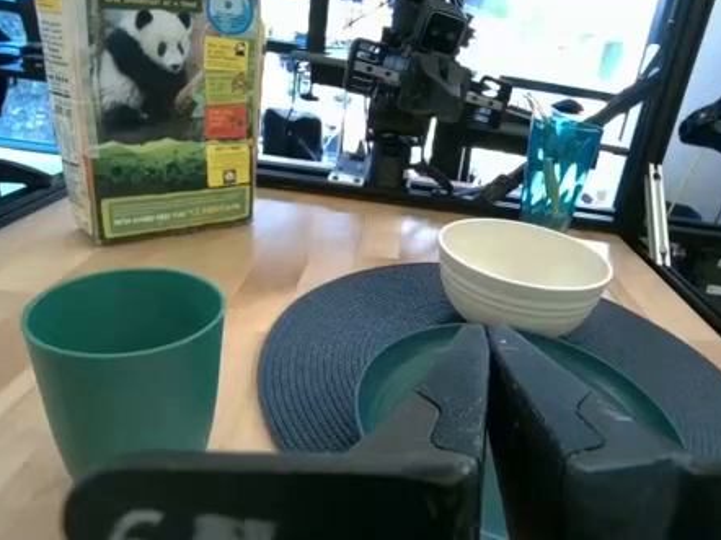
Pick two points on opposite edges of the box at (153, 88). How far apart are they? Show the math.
True span: about 18.5 cm
Edges: (53, 99), (259, 77)
Span in the image = sqrt((259 - 53)^2 + (99 - 77)^2) = 207 px
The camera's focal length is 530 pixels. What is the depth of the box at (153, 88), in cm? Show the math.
Distance from the camera = focal length * true span / span in the image = 530 * 18.5 / 207 = 47.4 cm
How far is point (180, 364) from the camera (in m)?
0.222
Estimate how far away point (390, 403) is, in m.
0.341
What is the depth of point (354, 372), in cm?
38.3
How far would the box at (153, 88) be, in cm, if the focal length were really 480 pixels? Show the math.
Distance from the camera = focal length * true span / span in the image = 480 * 18.5 / 207 = 42.9 cm
